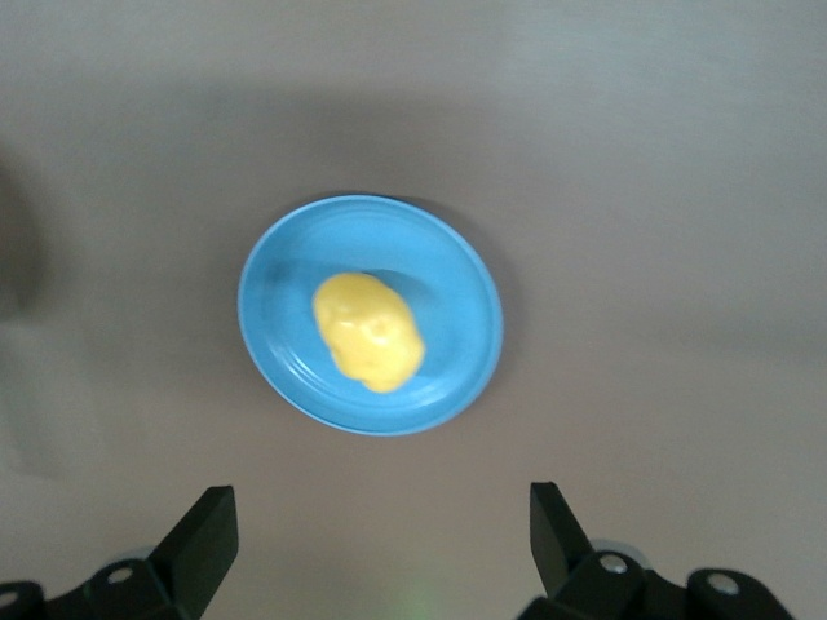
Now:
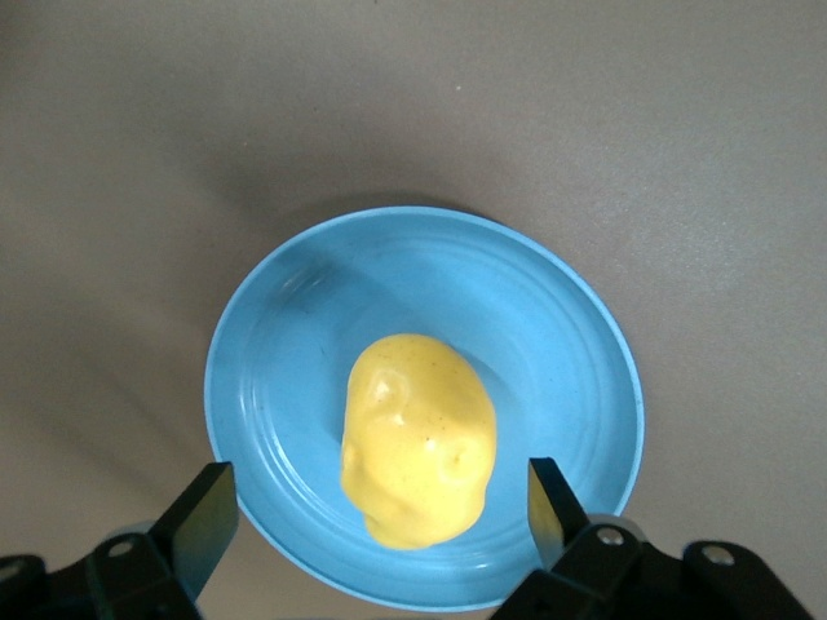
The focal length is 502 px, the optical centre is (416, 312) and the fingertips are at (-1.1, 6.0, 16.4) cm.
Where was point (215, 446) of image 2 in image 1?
[265, 375]
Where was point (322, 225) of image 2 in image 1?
[257, 246]
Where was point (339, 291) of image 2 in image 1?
[291, 273]
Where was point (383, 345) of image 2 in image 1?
[323, 289]
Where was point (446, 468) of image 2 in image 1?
[376, 335]
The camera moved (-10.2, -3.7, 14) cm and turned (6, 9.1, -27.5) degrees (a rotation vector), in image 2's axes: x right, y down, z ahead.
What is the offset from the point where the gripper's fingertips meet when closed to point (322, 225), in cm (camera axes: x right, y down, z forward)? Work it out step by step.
In image 1: (257, 246)
Lens distortion: small
Corrected for the turn = (257, 246) rotated by (-6, -9.1, 27.5) degrees = (210, 207)
Shift in x = 210 - 322 = -112 px
Pixels from centre = 210 - 416 = -206 px
Depth = (focal length · move right - pixels from centre · move ahead) / shift = (502 · (-10.2) - (-206) · 14) / (-112) = (-5120.4 - (-2884)) / (-112) = -2236.4 / (-112) = 20.0 cm
Right of the camera = (x - centre x) · depth / focal length = (322 - 416) · 20.0 / 502 = -3.7 cm
Down from the camera = (y - centre y) · depth / focal length = (225 - 312) · 20.0 / 502 = -3.5 cm
Offset = (right, down, depth) - fingertips = (-3.7, -3.5, 20.0) - (-1.1, 6.0, 16.4) = (-2.6, -9.5, 3.6) cm
Would the fingertips close on that exact spot? no
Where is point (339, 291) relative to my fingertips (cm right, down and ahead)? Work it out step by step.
In image 1: (291, 273)
Lens distortion: small
Corrected for the turn = (291, 273) rotated by (-6, -9.1, 27.5) degrees = (228, 248)
Shift in x = 228 - 339 = -111 px
Pixels from centre = 228 - 416 = -188 px
Depth = (focal length · move right - pixels from centre · move ahead) / shift = (502 · (-10.2) - (-188) · 14) / (-111) = (-5120.4 - (-2632)) / (-111) = -2488.4 / (-111) = 22.4 cm
Right of the camera = (x - centre x) · depth / focal length = (339 - 416) · 22.4 / 502 = -3.4 cm
Down from the camera = (y - centre y) · depth / focal length = (291 - 312) · 22.4 / 502 = -0.9 cm
Offset = (right, down, depth) - fingertips = (-3.4, -0.9, 22.4) - (-1.1, 6.0, 16.4) = (-2.3, -6.9, 6.0) cm
Would the fingertips close on that exact spot? no
